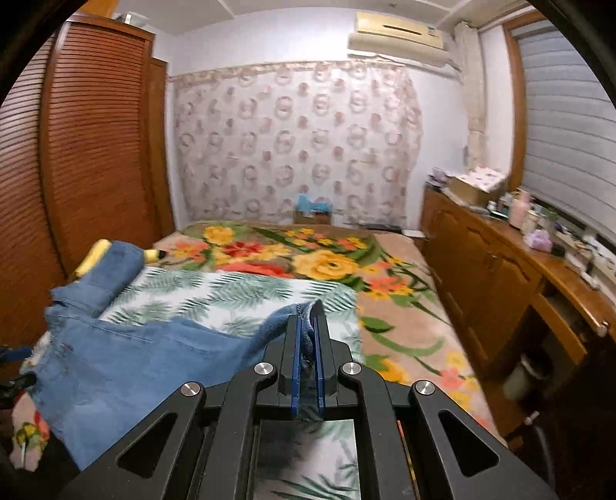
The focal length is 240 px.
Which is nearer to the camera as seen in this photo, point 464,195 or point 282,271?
point 282,271

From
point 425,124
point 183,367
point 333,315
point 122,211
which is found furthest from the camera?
point 425,124

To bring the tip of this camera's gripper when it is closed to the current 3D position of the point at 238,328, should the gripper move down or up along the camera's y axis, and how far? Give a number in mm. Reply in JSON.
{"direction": "down", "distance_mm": 69}

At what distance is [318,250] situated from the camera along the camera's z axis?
1257mm

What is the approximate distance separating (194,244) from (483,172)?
204.7cm

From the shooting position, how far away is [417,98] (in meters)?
1.560

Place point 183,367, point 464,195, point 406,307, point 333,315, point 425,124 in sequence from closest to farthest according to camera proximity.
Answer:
1. point 183,367
2. point 333,315
3. point 406,307
4. point 464,195
5. point 425,124

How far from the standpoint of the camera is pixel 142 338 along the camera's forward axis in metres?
0.311

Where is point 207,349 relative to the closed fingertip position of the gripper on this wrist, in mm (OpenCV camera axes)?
(-140, 86, 194)

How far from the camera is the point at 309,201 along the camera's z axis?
6.820ft

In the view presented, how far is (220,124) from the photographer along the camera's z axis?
6.031ft

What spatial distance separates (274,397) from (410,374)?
0.637m

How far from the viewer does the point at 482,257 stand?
1116 millimetres

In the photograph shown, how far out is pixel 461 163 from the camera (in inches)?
68.25

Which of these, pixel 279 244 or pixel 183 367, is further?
pixel 279 244

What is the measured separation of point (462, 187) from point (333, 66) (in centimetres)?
143.1

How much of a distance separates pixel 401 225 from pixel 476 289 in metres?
1.054

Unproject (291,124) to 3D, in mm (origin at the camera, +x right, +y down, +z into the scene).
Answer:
(-97, -1195, 1829)

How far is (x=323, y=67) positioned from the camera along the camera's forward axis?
154.8cm

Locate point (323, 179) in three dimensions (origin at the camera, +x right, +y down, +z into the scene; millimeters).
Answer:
(178, -750, 2026)

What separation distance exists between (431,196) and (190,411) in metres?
2.150

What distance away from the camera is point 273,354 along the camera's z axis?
0.297ft

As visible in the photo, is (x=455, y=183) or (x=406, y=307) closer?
(x=406, y=307)

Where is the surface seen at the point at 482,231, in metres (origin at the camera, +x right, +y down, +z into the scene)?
(1.035, -0.197, 1.120)

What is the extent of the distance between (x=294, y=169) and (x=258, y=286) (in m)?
1.750

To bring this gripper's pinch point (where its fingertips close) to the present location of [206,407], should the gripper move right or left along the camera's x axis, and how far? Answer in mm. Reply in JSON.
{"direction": "left", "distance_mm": 32}

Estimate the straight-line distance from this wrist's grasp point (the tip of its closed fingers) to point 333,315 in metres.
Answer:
0.305
